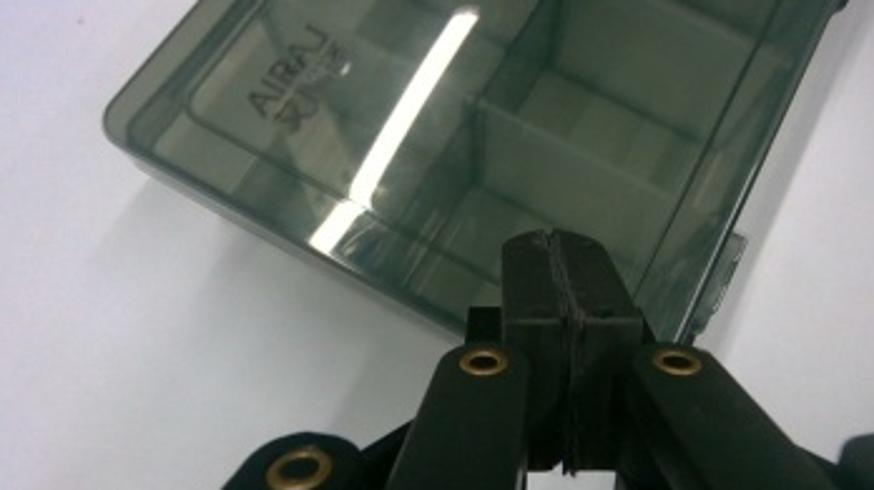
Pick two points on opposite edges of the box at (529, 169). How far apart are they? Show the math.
True size ≈ 13.2 cm
Edge pixels: (151, 169), (759, 169)
Size in pixels = 759 − 151 = 608 px
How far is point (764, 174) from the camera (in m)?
0.175
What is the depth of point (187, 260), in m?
0.159
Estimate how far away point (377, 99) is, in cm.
12.7
